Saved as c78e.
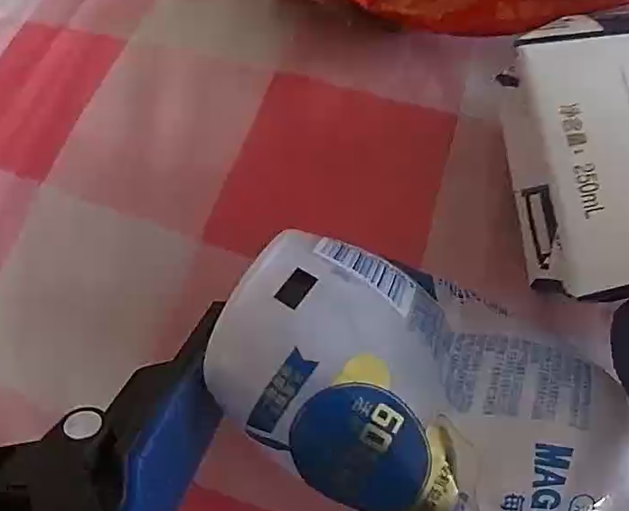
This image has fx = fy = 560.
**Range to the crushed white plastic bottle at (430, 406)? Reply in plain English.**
Looking through the camera, the crushed white plastic bottle at (430, 406) is about 8.7 cm away.

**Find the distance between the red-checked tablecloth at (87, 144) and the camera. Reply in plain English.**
Relative to the camera, the red-checked tablecloth at (87, 144) sits at a depth of 15.6 cm.

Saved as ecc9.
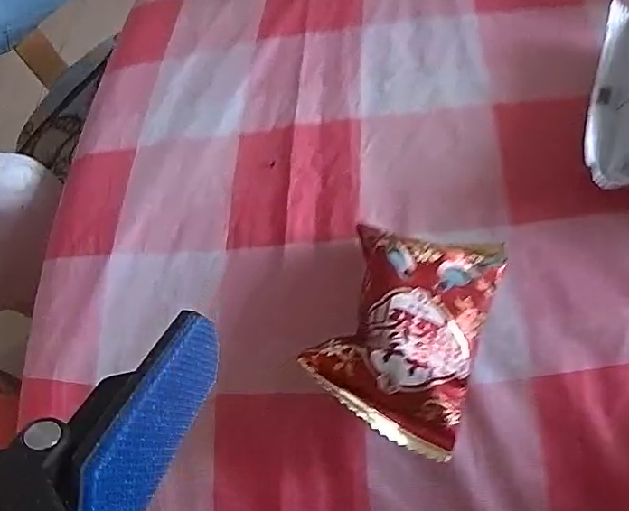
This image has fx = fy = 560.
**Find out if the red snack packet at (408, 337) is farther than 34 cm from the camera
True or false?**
False.

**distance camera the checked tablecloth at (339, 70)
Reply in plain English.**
The z-distance from the camera to the checked tablecloth at (339, 70) is 24.4 cm.

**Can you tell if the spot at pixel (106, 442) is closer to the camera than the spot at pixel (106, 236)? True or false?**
True.

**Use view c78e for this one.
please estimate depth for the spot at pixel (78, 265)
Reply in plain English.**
Relative to the camera, the spot at pixel (78, 265) sits at a depth of 14.2 cm.

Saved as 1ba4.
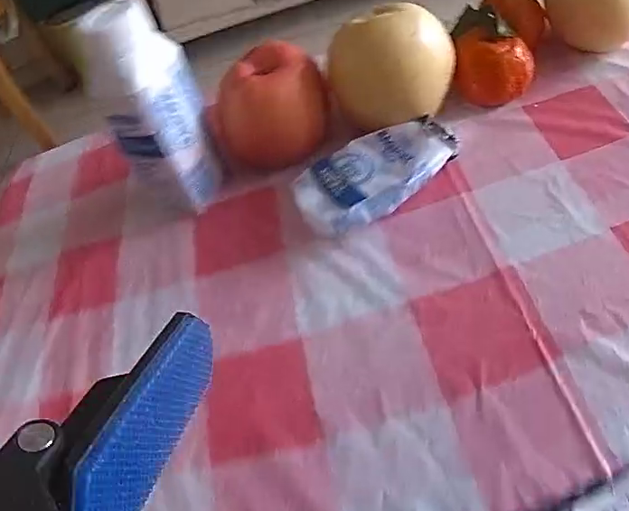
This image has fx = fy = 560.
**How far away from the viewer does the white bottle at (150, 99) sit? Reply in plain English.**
The depth at the white bottle at (150, 99) is 28.7 cm.

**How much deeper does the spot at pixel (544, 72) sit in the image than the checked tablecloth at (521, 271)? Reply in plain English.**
Relative to the camera, the spot at pixel (544, 72) is deeper than the checked tablecloth at (521, 271) by 8.4 cm.

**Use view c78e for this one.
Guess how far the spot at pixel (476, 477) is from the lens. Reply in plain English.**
The spot at pixel (476, 477) has a depth from the camera of 8.5 cm.

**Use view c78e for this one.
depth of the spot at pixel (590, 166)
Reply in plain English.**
The range from the camera to the spot at pixel (590, 166) is 10.0 cm.

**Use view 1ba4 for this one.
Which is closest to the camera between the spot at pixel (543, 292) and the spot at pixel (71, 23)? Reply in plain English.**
Looking at the spot at pixel (543, 292) and the spot at pixel (71, 23), what sits nearer the lens is the spot at pixel (543, 292).

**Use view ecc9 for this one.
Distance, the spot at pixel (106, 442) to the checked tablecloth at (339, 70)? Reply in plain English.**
The distance of the spot at pixel (106, 442) from the checked tablecloth at (339, 70) is about 20.3 cm.

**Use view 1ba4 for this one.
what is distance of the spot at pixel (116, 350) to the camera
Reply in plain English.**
The picture puts the spot at pixel (116, 350) at a depth of 30.2 cm.

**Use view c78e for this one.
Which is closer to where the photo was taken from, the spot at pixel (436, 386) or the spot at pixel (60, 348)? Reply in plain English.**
Looking at the spot at pixel (436, 386) and the spot at pixel (60, 348), what sits nearer the lens is the spot at pixel (436, 386).

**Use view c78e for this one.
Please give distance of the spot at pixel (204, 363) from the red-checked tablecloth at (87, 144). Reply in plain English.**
The segment joining the spot at pixel (204, 363) and the red-checked tablecloth at (87, 144) has a length of 9.0 cm.

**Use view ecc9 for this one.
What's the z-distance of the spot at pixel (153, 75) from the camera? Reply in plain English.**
From the lens, the spot at pixel (153, 75) is about 27.8 cm away.

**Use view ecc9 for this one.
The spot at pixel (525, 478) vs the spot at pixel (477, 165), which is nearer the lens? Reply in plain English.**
Out of the spot at pixel (525, 478) and the spot at pixel (477, 165), closest to the camera is the spot at pixel (525, 478).

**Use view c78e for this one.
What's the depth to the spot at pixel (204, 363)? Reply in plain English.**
Looking through the camera, the spot at pixel (204, 363) is about 9.9 cm away.

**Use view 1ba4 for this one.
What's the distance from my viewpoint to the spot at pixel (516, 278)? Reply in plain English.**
The spot at pixel (516, 278) appears at a camera distance of 25.9 cm.

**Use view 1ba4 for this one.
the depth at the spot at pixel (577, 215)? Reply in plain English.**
Seen from the camera, the spot at pixel (577, 215) lies at a depth of 26.9 cm.

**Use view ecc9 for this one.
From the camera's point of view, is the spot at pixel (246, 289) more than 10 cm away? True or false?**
True.

